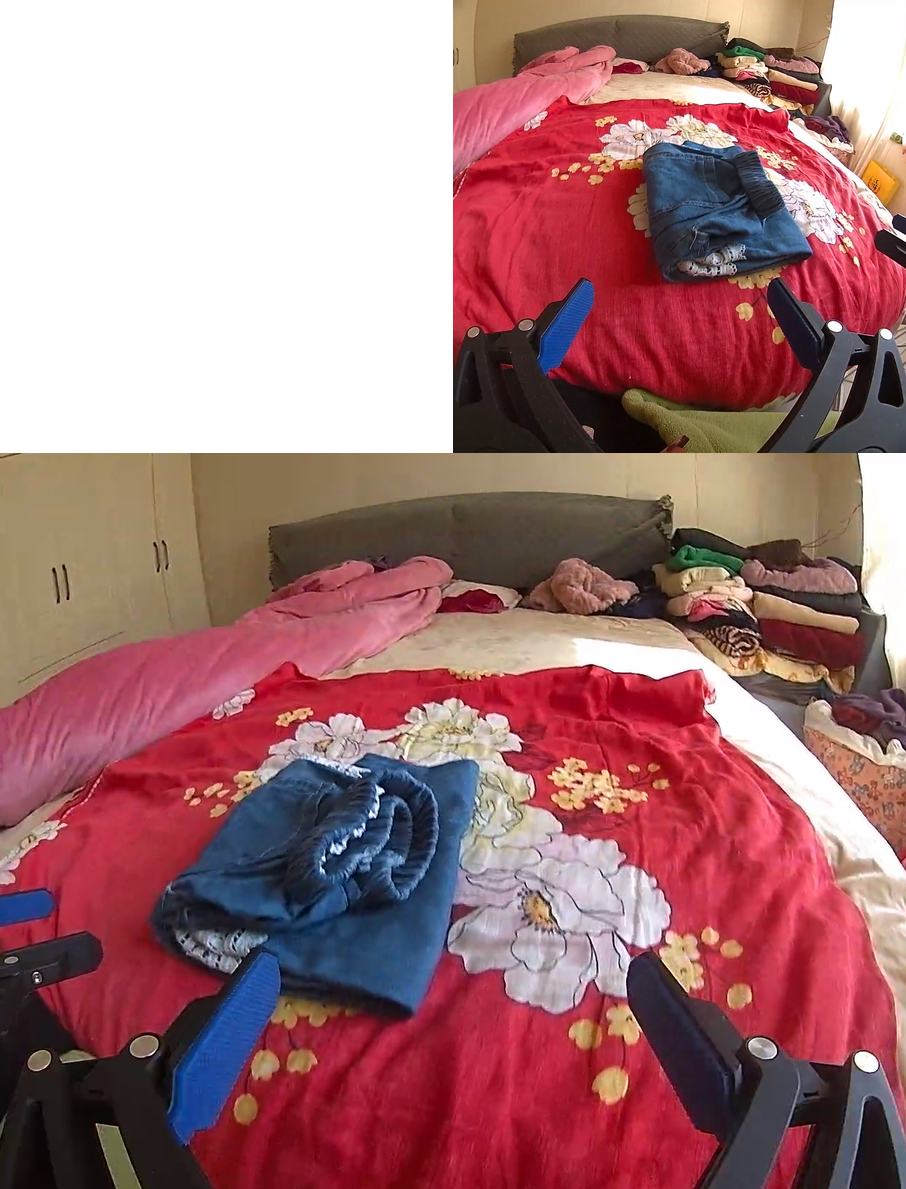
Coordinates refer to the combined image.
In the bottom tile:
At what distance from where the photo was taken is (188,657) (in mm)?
635

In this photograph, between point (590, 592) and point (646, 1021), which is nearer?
point (646, 1021)

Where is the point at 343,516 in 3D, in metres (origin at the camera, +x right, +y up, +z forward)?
(-0.590, 1.656, 1.877)

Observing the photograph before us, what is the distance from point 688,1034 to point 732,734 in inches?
21.85

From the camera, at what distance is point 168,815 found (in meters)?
0.394

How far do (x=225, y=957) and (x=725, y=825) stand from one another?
36.7 cm

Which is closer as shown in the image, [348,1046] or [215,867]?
[348,1046]

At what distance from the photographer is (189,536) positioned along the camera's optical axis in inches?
81.18

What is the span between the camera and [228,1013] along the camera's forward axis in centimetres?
8.0

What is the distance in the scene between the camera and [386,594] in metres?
1.392

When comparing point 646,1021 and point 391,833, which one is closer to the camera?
point 646,1021

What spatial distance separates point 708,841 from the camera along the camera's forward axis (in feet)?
0.937

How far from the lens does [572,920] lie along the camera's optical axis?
0.246m

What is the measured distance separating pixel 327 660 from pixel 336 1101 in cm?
86.9

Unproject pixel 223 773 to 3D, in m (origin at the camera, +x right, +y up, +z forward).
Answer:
(-0.262, 0.057, 0.445)

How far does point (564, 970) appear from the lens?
0.220 meters

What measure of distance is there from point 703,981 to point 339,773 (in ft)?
0.971
